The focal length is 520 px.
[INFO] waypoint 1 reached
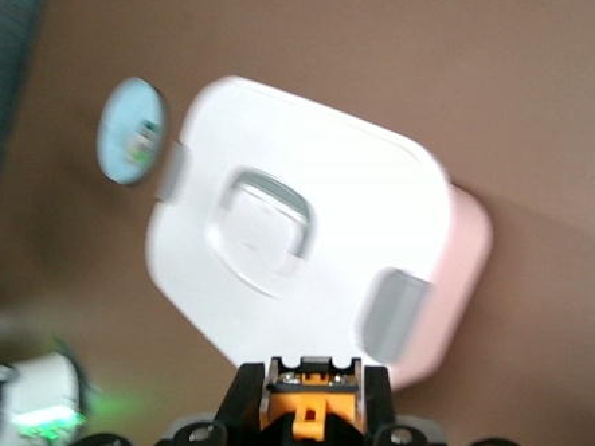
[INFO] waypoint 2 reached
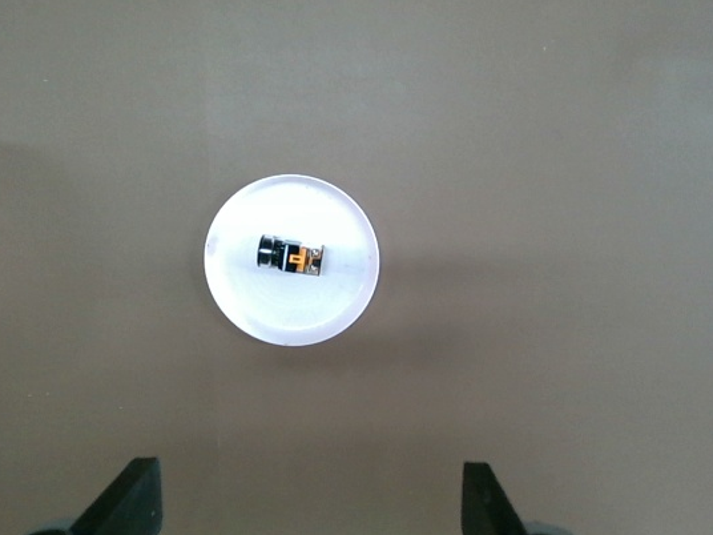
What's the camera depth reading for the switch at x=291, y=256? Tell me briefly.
Approximately 53.8 cm.
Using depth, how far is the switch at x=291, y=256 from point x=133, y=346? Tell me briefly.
approx 20.4 cm
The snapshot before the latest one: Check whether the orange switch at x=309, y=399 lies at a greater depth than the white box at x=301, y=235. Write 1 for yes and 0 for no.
0
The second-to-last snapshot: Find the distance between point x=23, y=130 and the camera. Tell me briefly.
135.9 cm.
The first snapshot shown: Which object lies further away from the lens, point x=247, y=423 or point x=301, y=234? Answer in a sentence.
Point x=301, y=234 is deeper.
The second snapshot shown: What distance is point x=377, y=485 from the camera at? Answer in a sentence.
The depth is 59.5 cm.
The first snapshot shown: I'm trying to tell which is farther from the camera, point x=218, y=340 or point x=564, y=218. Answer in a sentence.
Point x=218, y=340 is the farther one.
